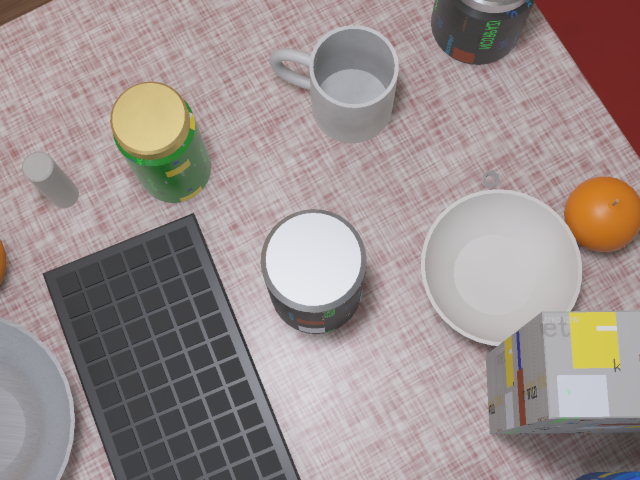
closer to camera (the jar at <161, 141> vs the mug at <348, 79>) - the jar
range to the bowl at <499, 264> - 0.753 m
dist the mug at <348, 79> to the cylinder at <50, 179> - 0.260 m
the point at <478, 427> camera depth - 0.725 m
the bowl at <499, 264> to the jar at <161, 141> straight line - 0.288 m
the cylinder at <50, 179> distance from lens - 0.708 m
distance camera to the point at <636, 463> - 0.717 m
